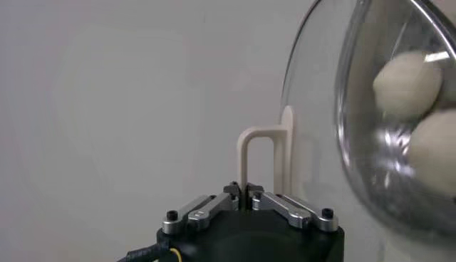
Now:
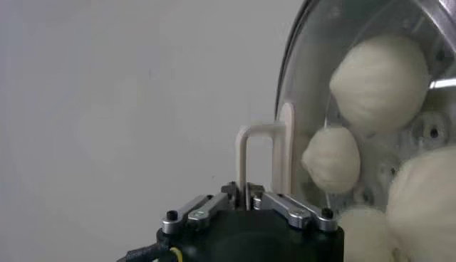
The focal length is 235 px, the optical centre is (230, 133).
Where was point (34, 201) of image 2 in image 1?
[84, 142]
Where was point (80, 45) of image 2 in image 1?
out of view
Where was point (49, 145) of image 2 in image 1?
[104, 89]
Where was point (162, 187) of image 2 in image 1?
[207, 139]
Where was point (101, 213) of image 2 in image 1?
[145, 159]
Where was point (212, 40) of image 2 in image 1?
[269, 0]
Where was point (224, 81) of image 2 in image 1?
[276, 40]
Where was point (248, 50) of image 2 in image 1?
[302, 12]
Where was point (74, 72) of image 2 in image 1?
[135, 21]
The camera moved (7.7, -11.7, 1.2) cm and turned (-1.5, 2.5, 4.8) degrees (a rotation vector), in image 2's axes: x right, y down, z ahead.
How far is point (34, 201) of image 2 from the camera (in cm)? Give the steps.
Match in image 1: (84, 142)
Lens distortion: small
With the camera's turn undone = (84, 142) rotated by (1.5, -2.5, -4.8) degrees = (71, 149)
Parallax in y = 149 - 201 = -52 px
Pixels from centre = 149 - 133 = 16 px
Depth = (focal length * move down - pixels from centre * move ahead) / parallax = (235 * (-11.7) - 16 * 1.2) / (-52) = (-2749.5 - 19.2) / (-52) = -2768.7 / (-52) = 53.2 cm
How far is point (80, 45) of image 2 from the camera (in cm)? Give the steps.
Match in image 1: out of view, so can't triangulate
Estimated depth: about 49.3 cm
